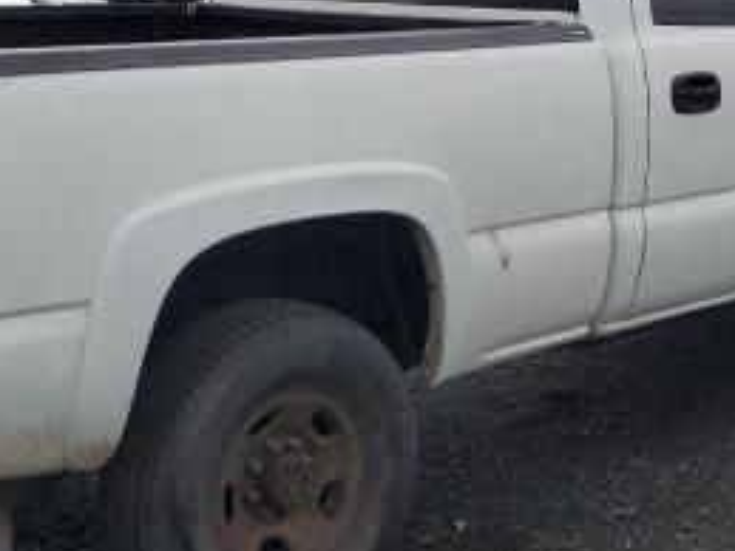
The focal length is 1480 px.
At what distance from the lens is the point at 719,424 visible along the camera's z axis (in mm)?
5138

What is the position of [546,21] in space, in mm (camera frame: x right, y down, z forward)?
(473, -674, 3933)

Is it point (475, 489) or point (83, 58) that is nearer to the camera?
point (83, 58)

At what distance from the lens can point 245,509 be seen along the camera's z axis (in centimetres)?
343

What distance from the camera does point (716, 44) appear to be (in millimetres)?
4256

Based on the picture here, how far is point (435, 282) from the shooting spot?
3650mm

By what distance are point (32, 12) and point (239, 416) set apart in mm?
2303

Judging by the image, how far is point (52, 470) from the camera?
9.93 ft

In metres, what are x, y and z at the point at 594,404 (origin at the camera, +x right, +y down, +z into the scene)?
(0.82, 0.46, 5.37)

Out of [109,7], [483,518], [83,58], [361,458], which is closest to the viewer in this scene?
[83,58]

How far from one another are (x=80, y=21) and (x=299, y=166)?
2.10 metres

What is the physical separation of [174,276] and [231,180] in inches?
9.6

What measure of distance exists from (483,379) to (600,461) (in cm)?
96

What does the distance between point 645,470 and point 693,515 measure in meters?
0.38

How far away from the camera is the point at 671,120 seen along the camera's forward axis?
4119 millimetres

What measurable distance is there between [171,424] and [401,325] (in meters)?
0.87

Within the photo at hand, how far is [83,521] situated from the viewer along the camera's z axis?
4307mm

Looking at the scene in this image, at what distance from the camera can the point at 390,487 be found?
3.63 meters

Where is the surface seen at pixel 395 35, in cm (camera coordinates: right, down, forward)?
(7, -56, 346)

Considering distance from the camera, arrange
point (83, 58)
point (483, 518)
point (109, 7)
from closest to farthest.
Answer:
1. point (83, 58)
2. point (483, 518)
3. point (109, 7)

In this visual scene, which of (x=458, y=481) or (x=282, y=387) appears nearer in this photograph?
(x=282, y=387)

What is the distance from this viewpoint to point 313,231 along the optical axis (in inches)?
138

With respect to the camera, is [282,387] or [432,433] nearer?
[282,387]
